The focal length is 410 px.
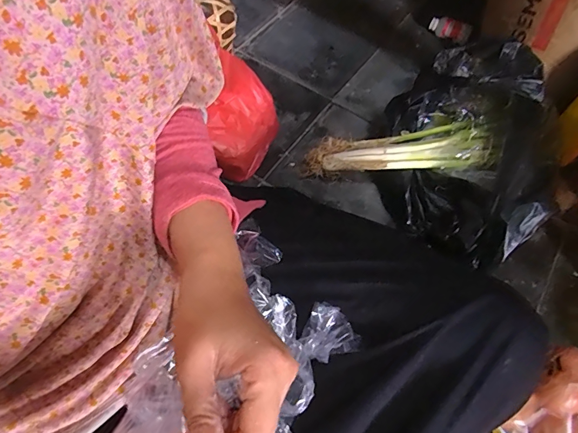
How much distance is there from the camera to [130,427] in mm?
326

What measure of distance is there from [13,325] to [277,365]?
0.547 ft

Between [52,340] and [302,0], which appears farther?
[302,0]

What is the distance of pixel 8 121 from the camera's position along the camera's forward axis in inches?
7.22

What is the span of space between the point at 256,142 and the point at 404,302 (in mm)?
318

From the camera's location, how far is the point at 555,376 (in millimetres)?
420

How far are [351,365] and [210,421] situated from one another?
13.1cm

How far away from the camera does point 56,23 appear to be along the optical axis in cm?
18.2

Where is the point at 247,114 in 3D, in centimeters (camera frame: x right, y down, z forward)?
(-5.7, -14.2, 56.5)

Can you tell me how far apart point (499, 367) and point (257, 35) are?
67.1 centimetres

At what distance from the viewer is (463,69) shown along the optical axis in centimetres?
49.8

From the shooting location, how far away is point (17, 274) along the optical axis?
23.8 centimetres

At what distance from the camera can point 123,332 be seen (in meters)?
0.320

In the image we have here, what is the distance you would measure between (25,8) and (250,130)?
0.389 m

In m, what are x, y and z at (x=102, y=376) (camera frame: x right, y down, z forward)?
(-0.142, 0.122, 0.310)

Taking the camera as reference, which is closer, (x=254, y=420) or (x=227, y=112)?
(x=254, y=420)

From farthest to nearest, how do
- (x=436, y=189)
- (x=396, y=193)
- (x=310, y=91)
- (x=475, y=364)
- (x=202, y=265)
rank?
(x=310, y=91) → (x=396, y=193) → (x=436, y=189) → (x=475, y=364) → (x=202, y=265)

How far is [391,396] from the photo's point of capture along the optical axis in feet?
0.974

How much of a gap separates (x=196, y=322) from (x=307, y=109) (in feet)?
1.627

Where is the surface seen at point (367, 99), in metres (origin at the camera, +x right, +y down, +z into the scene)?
(0.134, -0.202, 0.699)

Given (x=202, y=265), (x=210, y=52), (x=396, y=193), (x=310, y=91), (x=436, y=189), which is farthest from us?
(x=310, y=91)

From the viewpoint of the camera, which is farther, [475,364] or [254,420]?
[475,364]

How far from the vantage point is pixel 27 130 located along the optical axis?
187 mm
